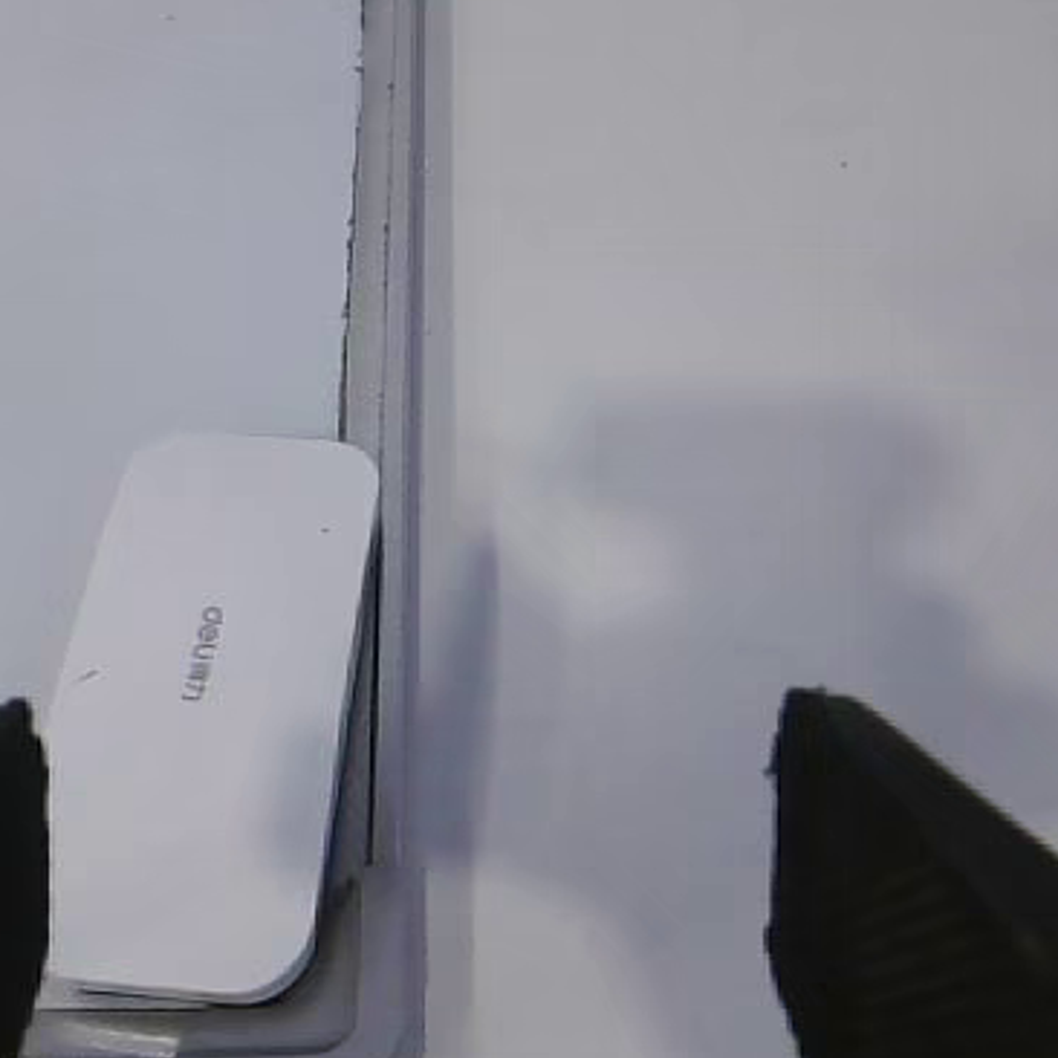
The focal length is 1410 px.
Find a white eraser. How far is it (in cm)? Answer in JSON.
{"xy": [212, 712], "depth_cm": 29.5}
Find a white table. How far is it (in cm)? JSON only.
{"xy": [874, 284], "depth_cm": 41.1}
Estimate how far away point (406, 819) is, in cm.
31.0
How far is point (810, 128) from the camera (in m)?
0.45
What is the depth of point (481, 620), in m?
0.34
